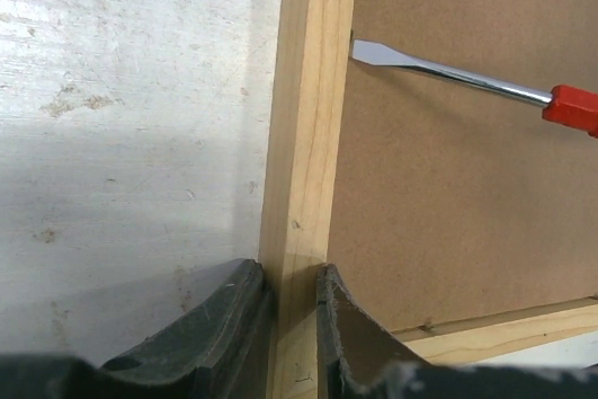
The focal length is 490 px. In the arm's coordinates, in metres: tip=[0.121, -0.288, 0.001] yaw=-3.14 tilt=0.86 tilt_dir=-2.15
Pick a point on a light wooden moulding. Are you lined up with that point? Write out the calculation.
Light wooden moulding: pixel (464, 342)
Going straight down, the gripper lands at: (288, 271)
Error right in the picture ~ 0.078 m
Error up in the picture ~ -0.040 m
Picture right, in the arm's axes = (cos(yaw), sin(yaw)) = (cos(-3.14), sin(-3.14)) = (-1.000, -0.002)
Picture up, in the arm's axes = (-sin(yaw), cos(yaw)) = (0.002, -1.000)
Move = error right * picture right + error up * picture up = 0.078 * (-1.000, -0.002) + (-0.040) * (0.002, -1.000) = (-0.078, 0.040) m
New position = tip + move = (0.121, -0.288) + (-0.078, 0.040) = (0.043, -0.248) m
Distance to move = sqrt((-0.078)**2 + 0.040**2) = 0.088 m
Lined up (within 0.02 m)? 0.088 >= 0.02, so no
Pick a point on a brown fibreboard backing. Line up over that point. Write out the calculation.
Brown fibreboard backing: pixel (494, 220)
Going straight down, the gripper lands at: (288, 271)
Error right in the picture ~ 0.098 m
Error up in the picture ~ 0.006 m
Picture right, in the arm's axes = (cos(yaw), sin(yaw)) = (cos(-3.14), sin(-3.14)) = (-1.000, -0.002)
Picture up, in the arm's axes = (-sin(yaw), cos(yaw)) = (0.002, -1.000)
Move = error right * picture right + error up * picture up = 0.098 * (-1.000, -0.002) + 0.006 * (0.002, -1.000) = (-0.098, -0.006) m
New position = tip + move = (0.121, -0.288) + (-0.098, -0.006) = (0.023, -0.294) m
Distance to move = sqrt((-0.098)**2 + (-0.006)**2) = 0.098 m
Lined up already (within 0.02 m)? 0.098 >= 0.02, so no
